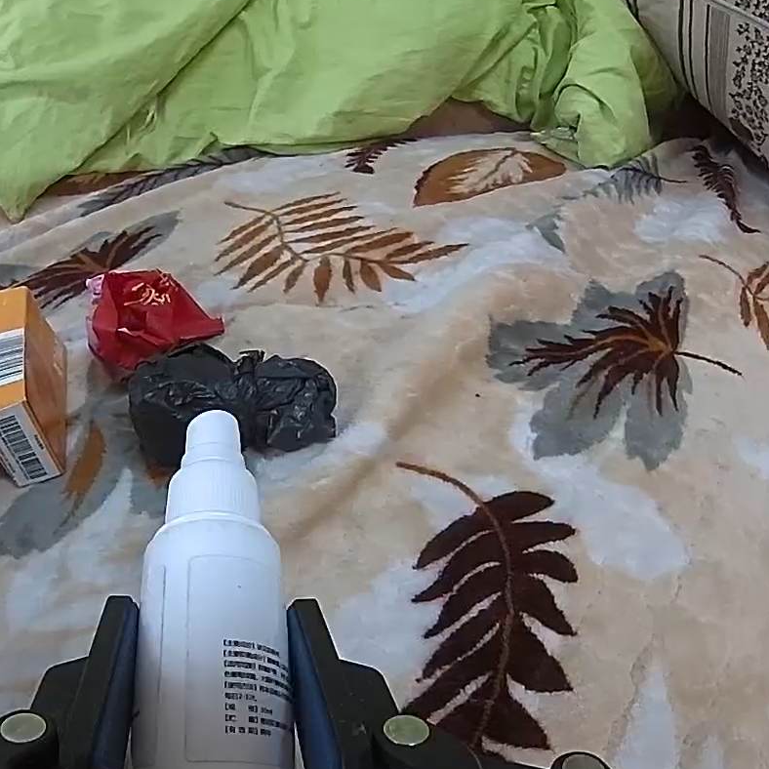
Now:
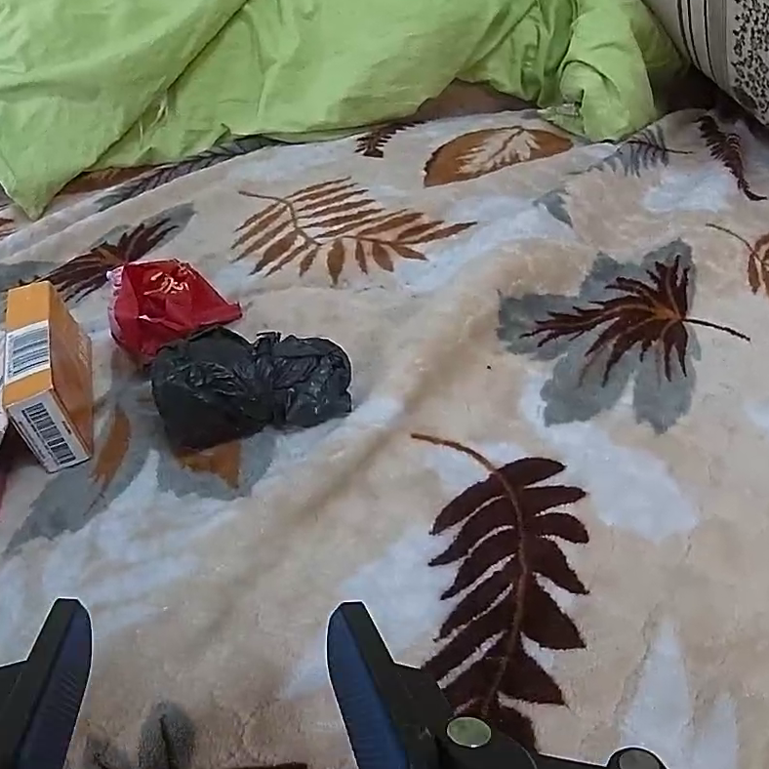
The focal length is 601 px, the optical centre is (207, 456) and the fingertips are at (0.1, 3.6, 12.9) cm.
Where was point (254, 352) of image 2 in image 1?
[236, 371]
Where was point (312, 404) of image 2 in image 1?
[295, 428]
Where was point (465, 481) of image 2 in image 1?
[451, 514]
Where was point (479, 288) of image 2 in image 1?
[471, 312]
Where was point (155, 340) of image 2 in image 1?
[134, 353]
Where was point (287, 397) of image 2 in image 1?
[269, 419]
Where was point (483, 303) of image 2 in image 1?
[474, 327]
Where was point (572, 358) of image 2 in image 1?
[563, 388]
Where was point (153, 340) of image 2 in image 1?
[132, 353]
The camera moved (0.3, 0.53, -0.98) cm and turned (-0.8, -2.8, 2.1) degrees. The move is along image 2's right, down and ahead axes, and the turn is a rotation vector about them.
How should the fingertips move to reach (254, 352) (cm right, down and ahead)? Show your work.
In image 1: (236, 371)
Lens distortion: small
With the camera's turn undone = (236, 371) rotated by (0.8, 2.8, -2.1) degrees = (262, 361)
Disparity in y = 361 − 352 = 9 px, too small to triangulate
Depth ≈ 25.1 cm
Right of the camera = (x − centre x) × depth ÷ focal length = (254 − 207) × 25.1 ÷ 601 = 2.0 cm
Down from the camera = (y − centre y) × depth ÷ focal length = (352 − 456) × 25.1 ÷ 601 = -4.3 cm
Offset = (right, down, depth) − fingertips = (2.0, -4.3, 25.1) − (0.1, 3.6, 12.9) = (1.9, -7.9, 12.2) cm
Would the fingertips close on that exact spot? no
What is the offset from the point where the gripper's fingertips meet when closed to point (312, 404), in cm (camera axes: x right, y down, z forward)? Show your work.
In image 1: (295, 428)
Lens distortion: small
With the camera's turn undone = (295, 428) rotated by (0.8, 2.8, -2.1) degrees = (324, 416)
Disparity in x = 324 − 312 = 12 px
Pixels from centre = 324 − 207 = 117 px
Depth = (focal length × move right − pixels from centre × move ahead) ÷ disparity = (601 × 0.3 − 117 × (-0.98)) ÷ 12 = (180.3 − (-114.66)) ÷ 12 = 294.96 ÷ 12 = 24.6 cm
Right of the camera = (x − centre x) × depth ÷ focal length = (312 − 207) × 24.6 ÷ 601 = 4.3 cm
Down from the camera = (y − centre y) × depth ÷ focal length = (404 − 456) × 24.6 ÷ 601 = -2.1 cm
Offset = (right, down, depth) − fingertips = (4.3, -2.1, 24.6) − (0.1, 3.6, 12.9) = (4.2, -5.7, 11.7) cm
Would the fingertips close on that exact spot? no
